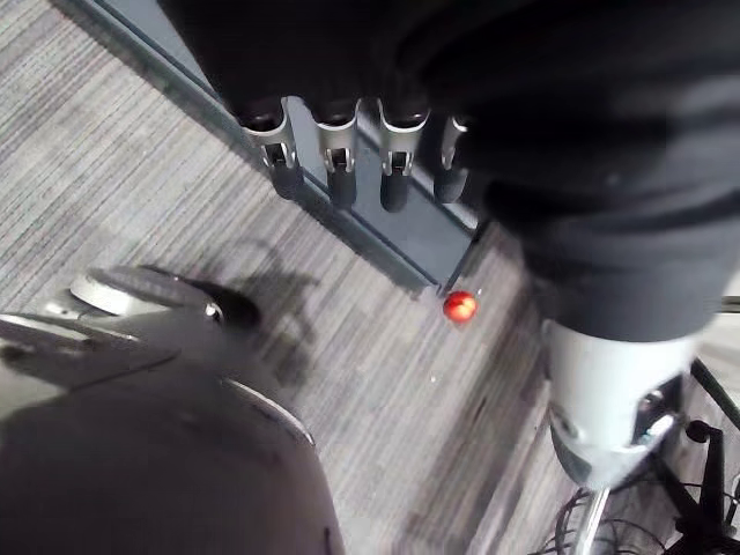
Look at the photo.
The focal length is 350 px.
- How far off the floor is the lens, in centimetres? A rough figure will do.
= 59
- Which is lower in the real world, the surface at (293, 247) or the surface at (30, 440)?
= surface at (293, 247)
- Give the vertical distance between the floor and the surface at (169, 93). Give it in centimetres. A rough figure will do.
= 0
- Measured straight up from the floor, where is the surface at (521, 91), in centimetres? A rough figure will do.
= 55
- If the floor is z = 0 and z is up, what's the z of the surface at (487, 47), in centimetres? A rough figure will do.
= 55
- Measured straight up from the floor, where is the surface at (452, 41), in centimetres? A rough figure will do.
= 55
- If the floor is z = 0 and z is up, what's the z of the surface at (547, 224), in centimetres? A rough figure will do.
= 54
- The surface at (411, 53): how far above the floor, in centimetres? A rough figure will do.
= 54
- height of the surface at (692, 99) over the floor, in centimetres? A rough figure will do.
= 57
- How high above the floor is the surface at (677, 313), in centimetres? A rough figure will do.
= 55
